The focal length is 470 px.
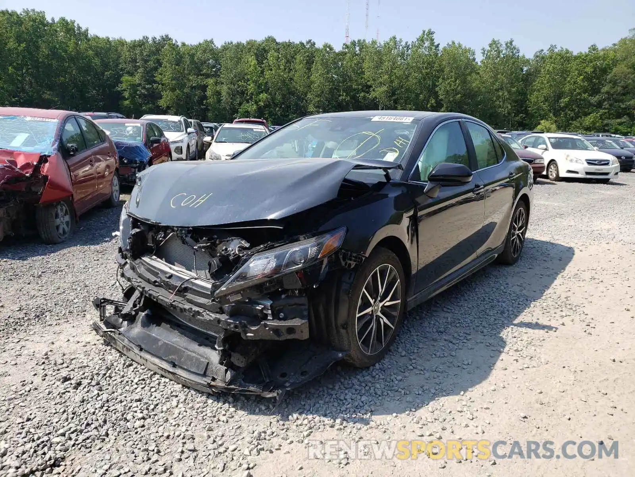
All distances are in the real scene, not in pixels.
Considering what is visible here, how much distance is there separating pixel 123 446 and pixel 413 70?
5976 cm

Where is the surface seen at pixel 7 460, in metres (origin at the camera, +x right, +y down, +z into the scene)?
(-1.53, 1.09, 2.31)

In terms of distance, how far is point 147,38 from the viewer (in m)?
72.5

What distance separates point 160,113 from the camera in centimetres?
6481

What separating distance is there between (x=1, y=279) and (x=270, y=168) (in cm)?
356

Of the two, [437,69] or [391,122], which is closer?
[391,122]

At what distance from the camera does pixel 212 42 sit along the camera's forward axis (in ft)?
233

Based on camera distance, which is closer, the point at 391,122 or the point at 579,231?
the point at 391,122

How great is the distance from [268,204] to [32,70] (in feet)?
195

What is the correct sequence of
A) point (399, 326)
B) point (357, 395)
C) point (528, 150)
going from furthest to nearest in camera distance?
1. point (528, 150)
2. point (399, 326)
3. point (357, 395)

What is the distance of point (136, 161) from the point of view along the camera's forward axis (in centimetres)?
1011

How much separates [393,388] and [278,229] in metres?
1.29

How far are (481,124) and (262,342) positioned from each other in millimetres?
3732

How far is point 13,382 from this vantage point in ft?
9.88

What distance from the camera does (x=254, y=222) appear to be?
2.75m

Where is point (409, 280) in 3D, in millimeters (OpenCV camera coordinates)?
(696, 314, 3551)

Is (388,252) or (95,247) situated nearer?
(388,252)

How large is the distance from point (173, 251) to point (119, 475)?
138 cm

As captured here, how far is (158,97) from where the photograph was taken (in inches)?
2525

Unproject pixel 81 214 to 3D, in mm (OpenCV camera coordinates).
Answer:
(-3629, -369, 7207)

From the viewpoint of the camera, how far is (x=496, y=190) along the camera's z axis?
491 centimetres

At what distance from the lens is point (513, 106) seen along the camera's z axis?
60.2 metres

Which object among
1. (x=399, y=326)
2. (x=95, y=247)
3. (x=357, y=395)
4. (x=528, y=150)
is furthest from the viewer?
(x=528, y=150)
